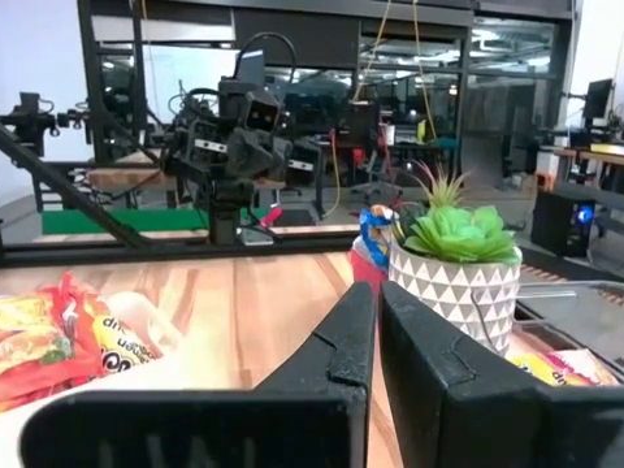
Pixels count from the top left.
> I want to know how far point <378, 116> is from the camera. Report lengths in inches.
170.6 inches
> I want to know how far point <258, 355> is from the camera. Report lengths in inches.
17.8 inches
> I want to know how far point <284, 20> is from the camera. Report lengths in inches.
155.1 inches
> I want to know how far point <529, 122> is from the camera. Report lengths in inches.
194.6 inches
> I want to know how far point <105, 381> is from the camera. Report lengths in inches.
11.3 inches
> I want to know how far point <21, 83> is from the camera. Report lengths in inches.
142.9 inches
